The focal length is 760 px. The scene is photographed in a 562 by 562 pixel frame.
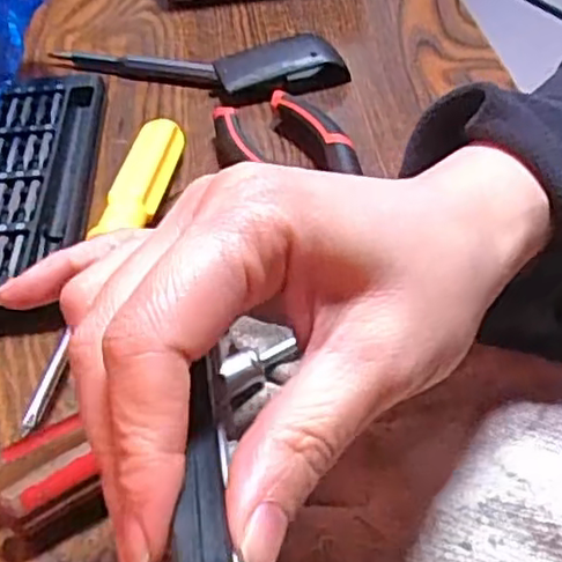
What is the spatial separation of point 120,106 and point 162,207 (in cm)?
9.1

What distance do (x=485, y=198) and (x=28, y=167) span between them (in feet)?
0.709

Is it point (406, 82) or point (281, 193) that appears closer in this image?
point (281, 193)

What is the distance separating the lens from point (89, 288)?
176 millimetres

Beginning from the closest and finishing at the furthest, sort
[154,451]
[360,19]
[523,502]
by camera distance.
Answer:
[154,451] < [523,502] < [360,19]

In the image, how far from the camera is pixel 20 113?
0.364 m

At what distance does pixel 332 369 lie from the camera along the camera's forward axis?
0.163 meters

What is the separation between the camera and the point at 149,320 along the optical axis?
14.6 cm

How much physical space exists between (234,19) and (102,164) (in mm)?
148

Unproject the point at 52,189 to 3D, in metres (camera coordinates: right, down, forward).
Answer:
(-0.098, -0.040, 0.329)

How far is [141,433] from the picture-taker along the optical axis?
0.144 meters

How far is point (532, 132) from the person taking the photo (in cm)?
21.8

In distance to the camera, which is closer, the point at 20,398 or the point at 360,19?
the point at 20,398

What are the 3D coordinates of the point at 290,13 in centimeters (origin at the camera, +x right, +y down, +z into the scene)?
(0.6, -16.5, 44.9)

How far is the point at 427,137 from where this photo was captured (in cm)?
24.5

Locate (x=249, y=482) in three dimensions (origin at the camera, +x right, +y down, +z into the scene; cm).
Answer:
(-0.6, 3.7, 14.8)

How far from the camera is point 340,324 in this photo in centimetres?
16.7

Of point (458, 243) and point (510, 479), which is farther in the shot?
point (510, 479)

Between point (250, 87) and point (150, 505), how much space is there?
27.4cm

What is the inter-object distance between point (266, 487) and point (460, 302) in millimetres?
63

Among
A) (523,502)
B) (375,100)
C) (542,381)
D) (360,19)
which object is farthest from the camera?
(360,19)

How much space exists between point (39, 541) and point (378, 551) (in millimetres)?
98

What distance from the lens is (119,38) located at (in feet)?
1.432
